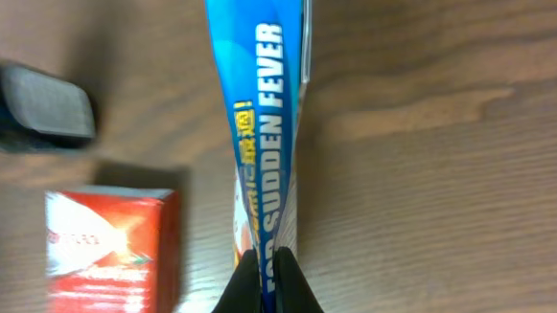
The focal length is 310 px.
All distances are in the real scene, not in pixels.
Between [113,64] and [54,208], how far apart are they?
107 millimetres

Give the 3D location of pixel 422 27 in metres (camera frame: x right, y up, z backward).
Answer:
(0.090, 0.082, -0.199)

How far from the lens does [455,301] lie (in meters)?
0.195

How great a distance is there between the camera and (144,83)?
21.8cm

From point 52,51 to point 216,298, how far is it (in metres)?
0.219

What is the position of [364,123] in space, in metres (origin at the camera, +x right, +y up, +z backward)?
(0.055, 0.021, -0.202)

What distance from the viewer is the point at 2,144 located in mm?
161

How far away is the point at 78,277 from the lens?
7.23 inches

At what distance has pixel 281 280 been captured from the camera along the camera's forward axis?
0.071 metres

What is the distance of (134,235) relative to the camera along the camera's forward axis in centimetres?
18.4

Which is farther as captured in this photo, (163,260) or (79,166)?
(79,166)

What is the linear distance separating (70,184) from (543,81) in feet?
1.056

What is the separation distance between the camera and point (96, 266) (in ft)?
0.602

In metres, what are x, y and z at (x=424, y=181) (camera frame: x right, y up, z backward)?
(0.091, -0.016, -0.198)

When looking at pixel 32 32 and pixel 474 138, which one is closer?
pixel 474 138

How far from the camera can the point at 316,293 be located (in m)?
0.203

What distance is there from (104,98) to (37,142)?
0.059m

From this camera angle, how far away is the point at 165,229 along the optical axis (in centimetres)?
19.5

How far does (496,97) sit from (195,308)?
9.41 inches

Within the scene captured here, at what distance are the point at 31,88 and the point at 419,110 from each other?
0.752ft

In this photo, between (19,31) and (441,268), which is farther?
(19,31)
